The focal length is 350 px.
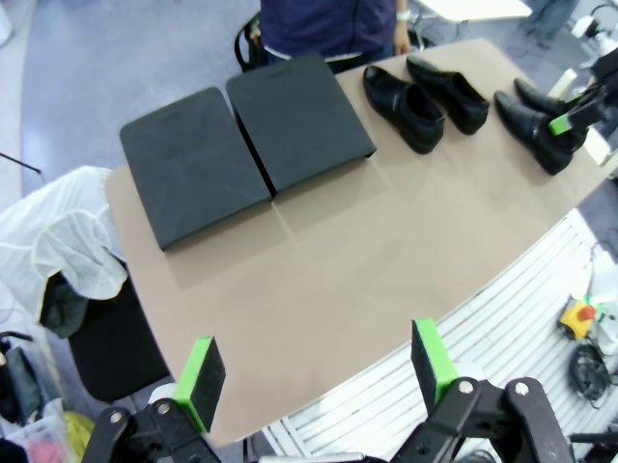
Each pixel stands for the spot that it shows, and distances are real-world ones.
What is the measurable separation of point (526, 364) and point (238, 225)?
28.95 inches

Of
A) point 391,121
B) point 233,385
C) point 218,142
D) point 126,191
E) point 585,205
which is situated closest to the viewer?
point 233,385

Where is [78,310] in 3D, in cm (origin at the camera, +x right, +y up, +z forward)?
(-81.0, -24.9, 101.0)

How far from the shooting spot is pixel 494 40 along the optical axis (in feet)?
7.93

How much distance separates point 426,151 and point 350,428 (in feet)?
1.99

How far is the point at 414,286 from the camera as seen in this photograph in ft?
2.04

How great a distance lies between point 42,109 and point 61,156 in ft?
2.07

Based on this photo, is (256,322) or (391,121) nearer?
(256,322)

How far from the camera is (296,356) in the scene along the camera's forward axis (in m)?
0.56

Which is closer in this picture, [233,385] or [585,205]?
[233,385]

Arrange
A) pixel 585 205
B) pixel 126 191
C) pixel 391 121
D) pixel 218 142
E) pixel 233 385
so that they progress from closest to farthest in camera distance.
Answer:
pixel 233 385 → pixel 218 142 → pixel 126 191 → pixel 391 121 → pixel 585 205

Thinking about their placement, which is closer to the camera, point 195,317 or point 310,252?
point 195,317

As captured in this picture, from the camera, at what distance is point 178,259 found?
2.013 feet

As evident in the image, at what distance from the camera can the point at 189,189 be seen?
57.9cm

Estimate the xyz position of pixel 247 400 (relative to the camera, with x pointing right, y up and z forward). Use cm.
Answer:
(-10.7, -27.0, 53.3)

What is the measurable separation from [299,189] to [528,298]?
24.57 inches

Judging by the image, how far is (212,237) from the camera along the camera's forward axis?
633mm

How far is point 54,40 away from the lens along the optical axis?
224.3 cm

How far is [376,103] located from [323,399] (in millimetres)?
653

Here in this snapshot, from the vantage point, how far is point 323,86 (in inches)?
25.78

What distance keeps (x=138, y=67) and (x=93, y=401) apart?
84.04 inches

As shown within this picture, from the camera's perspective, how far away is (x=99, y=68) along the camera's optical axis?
2.06 m

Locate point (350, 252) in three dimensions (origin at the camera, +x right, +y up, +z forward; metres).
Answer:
(0.068, -0.026, 0.638)
